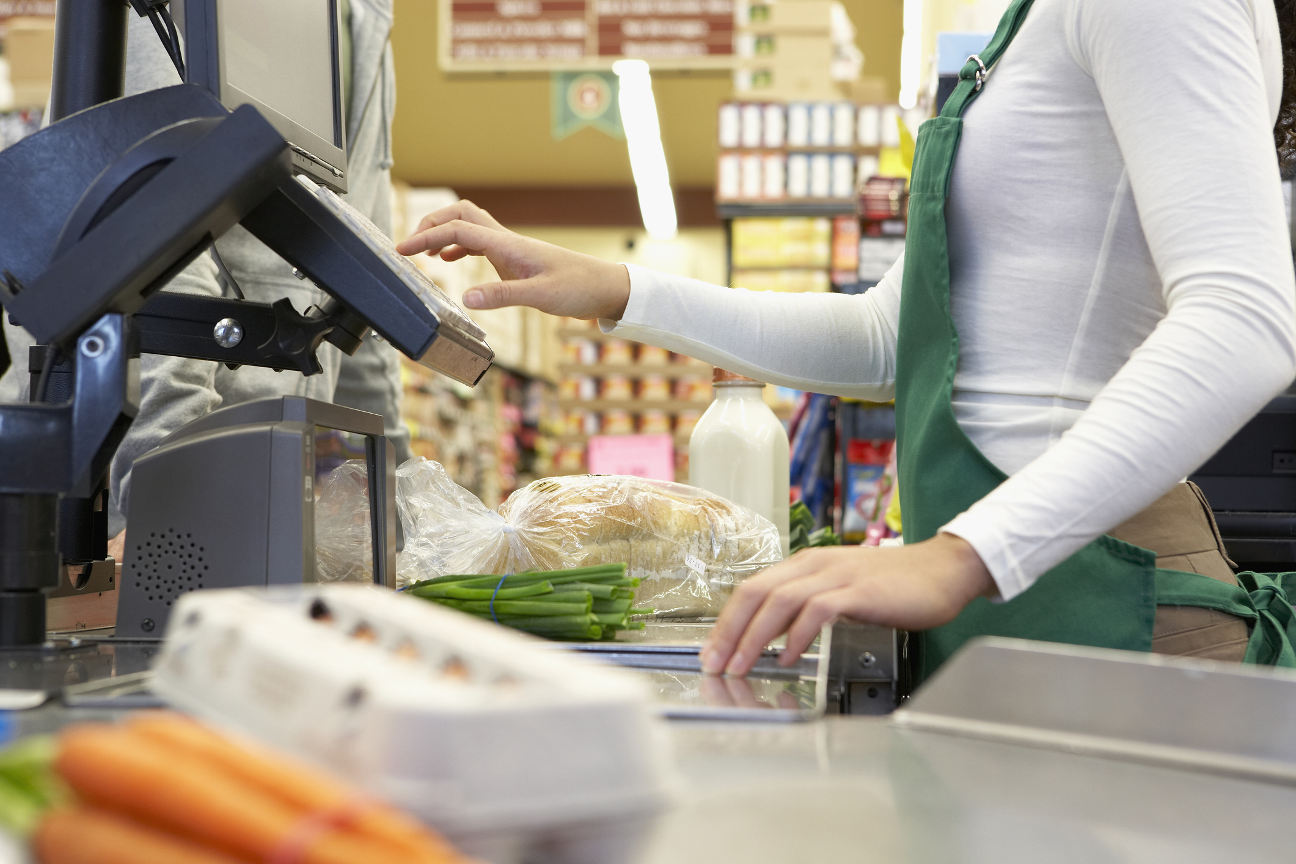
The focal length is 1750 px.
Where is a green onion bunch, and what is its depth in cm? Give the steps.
Location: (544, 600)
Opposite edges: (404, 589), (651, 610)
Span in the image = √((651 − 404)² + (610 − 589)²) = 248 px
Real span ≈ 19.6 cm
Depth = focal length × real span ÷ span in the image = 1750 × 19.6 ÷ 248 = 138.3 cm
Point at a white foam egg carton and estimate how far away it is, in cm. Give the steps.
Location: (423, 705)
Opposite edges: (170, 631), (668, 779)
Span in the image = √((668 − 170)² + (779 − 631)²) = 520 px
Real span ≈ 25.5 cm
Depth = focal length × real span ÷ span in the image = 1750 × 25.5 ÷ 520 = 85.8 cm
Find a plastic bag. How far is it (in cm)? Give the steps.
Location: (586, 534)
Opposite edges: (402, 516), (780, 552)
Span in the image = √((780 − 402)² + (552 − 516)²) = 380 px
Real span ≈ 34.9 cm
Depth = focal length × real span ÷ span in the image = 1750 × 34.9 ÷ 380 = 160.7 cm
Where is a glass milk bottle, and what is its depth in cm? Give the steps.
Location: (742, 451)
Opposite edges: (715, 369), (784, 557)
Span in the image = √((784 − 715)² + (557 − 369)²) = 200 px
Real span ≈ 21.6 cm
Depth = focal length × real span ÷ span in the image = 1750 × 21.6 ÷ 200 = 189.0 cm
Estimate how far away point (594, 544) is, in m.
1.590
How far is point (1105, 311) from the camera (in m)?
1.397
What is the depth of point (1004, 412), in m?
1.412
